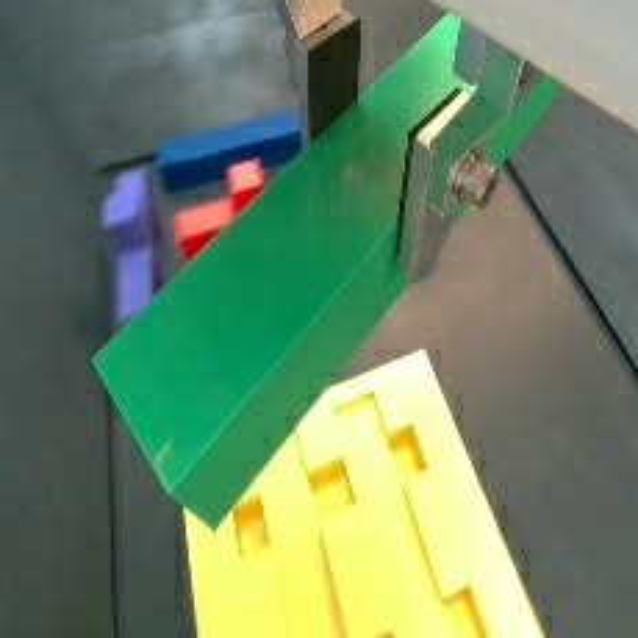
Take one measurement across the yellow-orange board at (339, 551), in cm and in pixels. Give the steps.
Actual span ~ 22.8 cm
Opposite edges: (195, 612), (481, 492)
Span in the image = sqrt((481 - 195)**2 + (612 - 492)**2) = 310 px
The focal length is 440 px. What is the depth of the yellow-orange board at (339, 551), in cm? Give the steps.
Depth = focal length * actual span / span in the image = 440 * 22.8 / 310 = 32.4 cm
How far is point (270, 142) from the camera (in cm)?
57.6
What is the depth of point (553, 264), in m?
0.534
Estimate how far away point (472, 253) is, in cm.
53.8
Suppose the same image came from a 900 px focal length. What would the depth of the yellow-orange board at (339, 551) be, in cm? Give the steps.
Depth = focal length * actual span / span in the image = 900 * 22.8 / 310 = 66.2 cm
